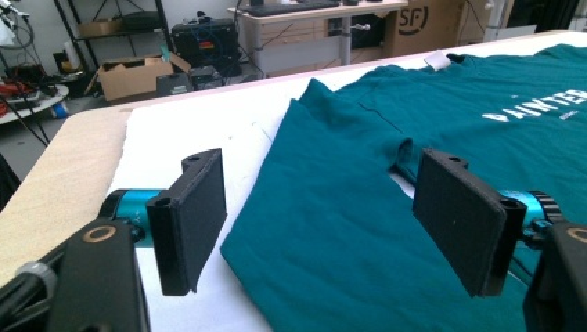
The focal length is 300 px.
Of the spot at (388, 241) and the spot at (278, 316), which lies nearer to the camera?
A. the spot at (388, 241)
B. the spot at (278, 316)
B

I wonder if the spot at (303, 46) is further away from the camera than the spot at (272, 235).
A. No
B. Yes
B

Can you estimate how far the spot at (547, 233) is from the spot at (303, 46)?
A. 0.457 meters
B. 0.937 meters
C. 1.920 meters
C

